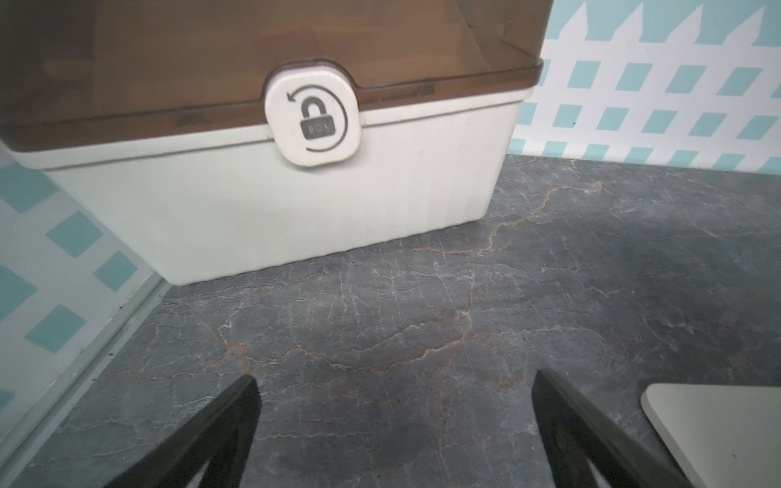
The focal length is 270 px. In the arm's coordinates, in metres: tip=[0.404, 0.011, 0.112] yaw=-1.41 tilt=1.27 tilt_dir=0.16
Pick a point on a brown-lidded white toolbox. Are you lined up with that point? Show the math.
Brown-lidded white toolbox: at (295, 202)
Going straight down, the gripper lands at: (393, 454)
Gap right in the picture: about -0.074 m
Gap up in the picture: about 0.131 m
Picture right, in the arm's axes = (cos(yaw), sin(yaw)) = (cos(-1.41), sin(-1.41)) = (0.160, -0.987)
Picture up, in the arm's axes = (-sin(yaw), cos(yaw)) = (0.987, 0.160)
Move = gap right * picture right + gap up * picture up = -0.074 * (0.160, -0.987) + 0.131 * (0.987, 0.160) = (0.117, 0.094) m
Target = tip + move = (0.404, 0.011) + (0.117, 0.094) = (0.521, 0.105) m
Length of the move = sqrt(0.117^2 + 0.094^2) = 0.150 m
Lined up (within 0.02 m)? 0.150 >= 0.02, so no
